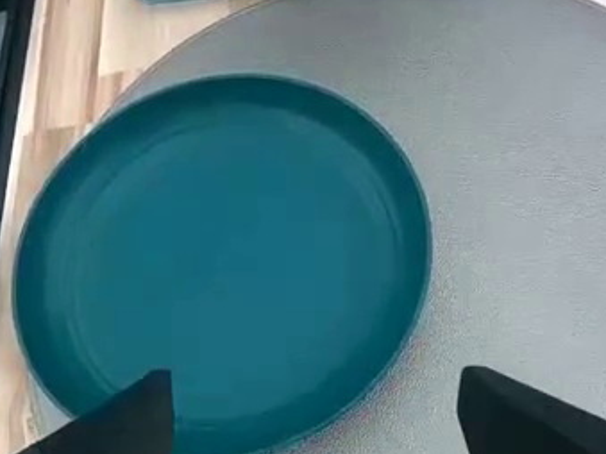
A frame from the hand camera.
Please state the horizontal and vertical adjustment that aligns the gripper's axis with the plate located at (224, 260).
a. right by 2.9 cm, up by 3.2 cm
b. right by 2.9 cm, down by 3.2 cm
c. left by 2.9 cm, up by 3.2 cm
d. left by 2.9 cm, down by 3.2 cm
d
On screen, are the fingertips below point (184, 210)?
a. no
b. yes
b
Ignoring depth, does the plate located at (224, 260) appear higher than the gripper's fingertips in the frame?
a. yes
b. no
a
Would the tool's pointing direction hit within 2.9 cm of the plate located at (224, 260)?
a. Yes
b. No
b
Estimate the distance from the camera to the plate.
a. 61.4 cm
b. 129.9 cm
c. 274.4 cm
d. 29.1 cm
d
